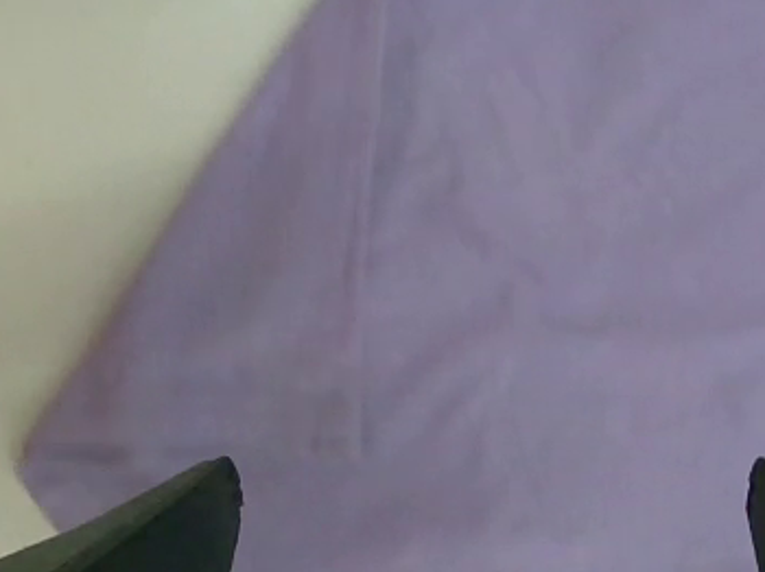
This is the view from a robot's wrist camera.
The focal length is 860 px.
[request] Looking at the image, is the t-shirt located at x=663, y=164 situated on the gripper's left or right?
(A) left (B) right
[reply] (B) right
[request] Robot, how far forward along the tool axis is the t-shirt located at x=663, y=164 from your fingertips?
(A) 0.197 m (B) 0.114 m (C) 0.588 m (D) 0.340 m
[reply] (A) 0.197 m
